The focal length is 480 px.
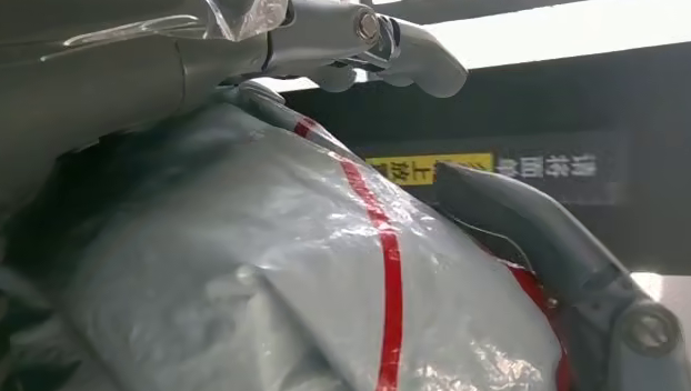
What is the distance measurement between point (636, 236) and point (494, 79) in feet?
0.424

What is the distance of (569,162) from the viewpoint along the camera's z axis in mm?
297

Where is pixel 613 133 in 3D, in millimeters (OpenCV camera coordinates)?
(159, -37, 285)

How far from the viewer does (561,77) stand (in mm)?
288

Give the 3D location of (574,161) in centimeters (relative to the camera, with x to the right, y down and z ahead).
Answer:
(14.1, -2.1, 29.5)

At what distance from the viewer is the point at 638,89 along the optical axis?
27.6 centimetres

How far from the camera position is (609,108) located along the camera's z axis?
283 millimetres

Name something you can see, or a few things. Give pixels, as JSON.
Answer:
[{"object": "package", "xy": [312, 301]}]

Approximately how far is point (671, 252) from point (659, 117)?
3.24 inches

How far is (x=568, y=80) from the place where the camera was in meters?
0.287

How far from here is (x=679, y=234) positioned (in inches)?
11.27

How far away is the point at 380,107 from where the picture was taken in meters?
0.326

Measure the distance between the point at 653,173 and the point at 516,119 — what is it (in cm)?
8.5

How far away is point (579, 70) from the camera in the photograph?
11.18 inches
